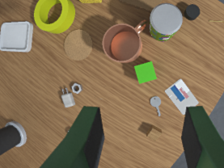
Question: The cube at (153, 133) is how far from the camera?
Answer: 0.445 meters

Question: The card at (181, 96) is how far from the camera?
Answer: 0.448 meters

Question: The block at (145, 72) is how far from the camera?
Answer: 0.418 meters

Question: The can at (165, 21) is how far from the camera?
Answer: 0.322 meters

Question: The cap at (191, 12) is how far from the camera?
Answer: 0.392 meters

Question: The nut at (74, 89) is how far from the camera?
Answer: 0.497 meters

